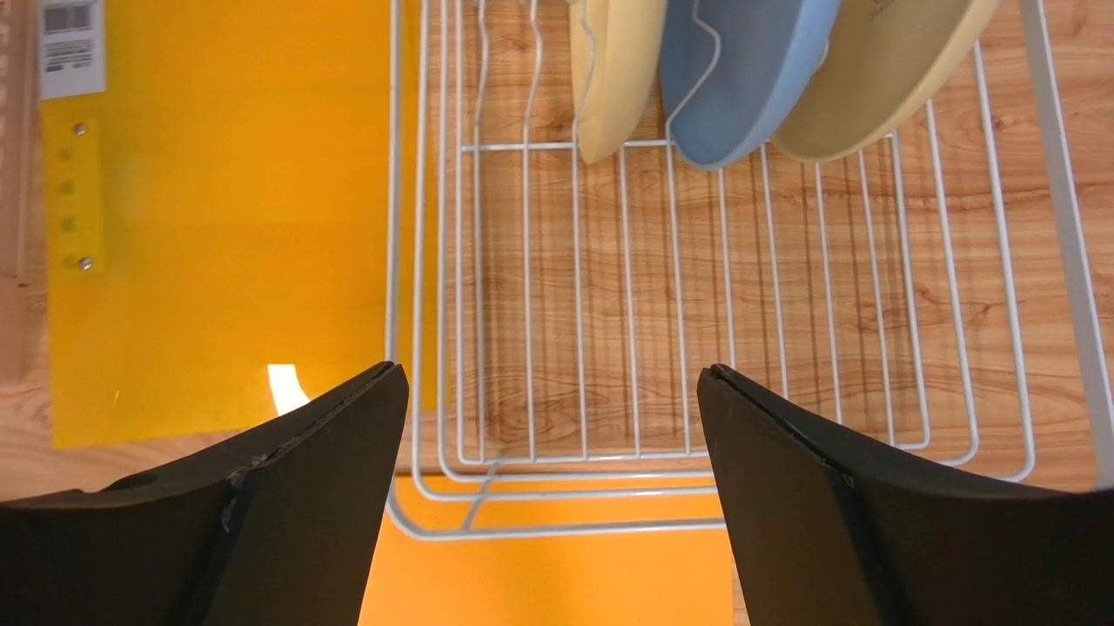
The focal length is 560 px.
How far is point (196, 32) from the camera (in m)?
0.36
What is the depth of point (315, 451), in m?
0.10
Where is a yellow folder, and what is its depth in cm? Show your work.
Position in the image: (218, 159)
Endpoints: (48, 223), (386, 223)
Apparent span = 386 − 48 = 338 px
Real span ≈ 20.9 cm
Distance from the camera = focal length × real span ÷ apparent span = 560 × 20.9 ÷ 338 = 34.6 cm
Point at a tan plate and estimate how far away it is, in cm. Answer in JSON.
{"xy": [902, 40], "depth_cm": 24.8}
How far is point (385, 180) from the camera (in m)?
0.36
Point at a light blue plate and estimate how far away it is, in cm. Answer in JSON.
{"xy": [775, 31], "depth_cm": 22.4}
